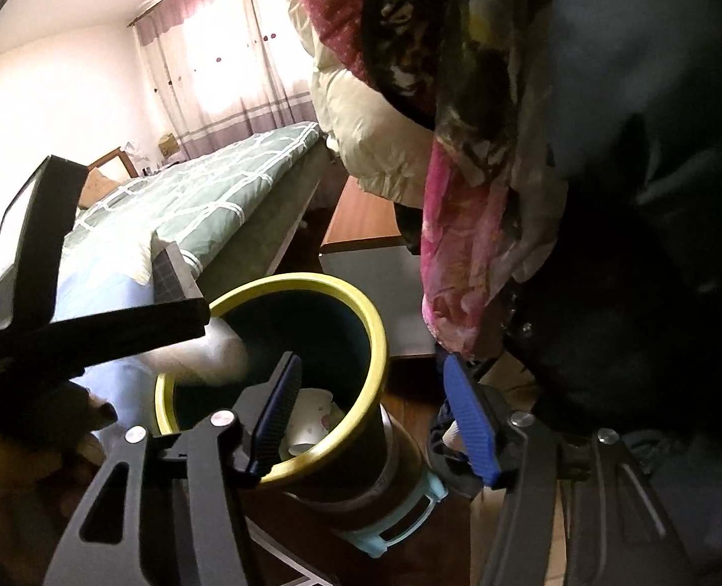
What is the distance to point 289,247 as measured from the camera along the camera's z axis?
6.482 feet

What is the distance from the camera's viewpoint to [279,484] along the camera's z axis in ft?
0.574

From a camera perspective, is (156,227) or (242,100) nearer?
(156,227)

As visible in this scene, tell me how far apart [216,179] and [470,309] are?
1472mm

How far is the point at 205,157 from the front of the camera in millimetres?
2038

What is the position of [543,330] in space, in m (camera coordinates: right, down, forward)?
(0.116, 0.025, 0.171)

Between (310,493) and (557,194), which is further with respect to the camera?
(310,493)

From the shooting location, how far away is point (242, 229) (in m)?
1.046

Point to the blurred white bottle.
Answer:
[214,356]

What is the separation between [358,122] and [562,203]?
15.4cm

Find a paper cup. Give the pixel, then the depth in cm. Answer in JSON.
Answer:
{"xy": [314, 416], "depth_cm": 37.2}

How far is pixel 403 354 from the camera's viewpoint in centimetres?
80.2

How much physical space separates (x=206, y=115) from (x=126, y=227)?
207.5 cm

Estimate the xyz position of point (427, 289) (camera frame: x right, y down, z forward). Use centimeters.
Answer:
(4.3, -0.2, 20.0)

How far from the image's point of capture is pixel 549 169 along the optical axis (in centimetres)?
11.1

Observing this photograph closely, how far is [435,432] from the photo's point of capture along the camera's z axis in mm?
644

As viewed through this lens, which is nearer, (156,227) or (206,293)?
(206,293)

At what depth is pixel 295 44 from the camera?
2.088 meters

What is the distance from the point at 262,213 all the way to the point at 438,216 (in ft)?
3.792
